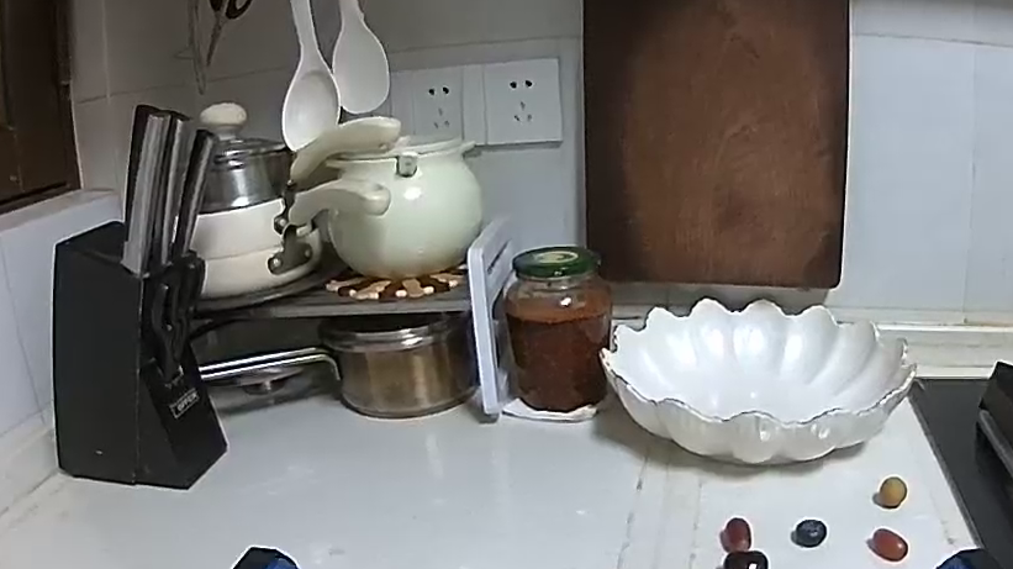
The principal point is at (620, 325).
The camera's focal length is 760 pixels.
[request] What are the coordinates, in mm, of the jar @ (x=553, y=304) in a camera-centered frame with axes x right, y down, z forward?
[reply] (-57, -29, 689)
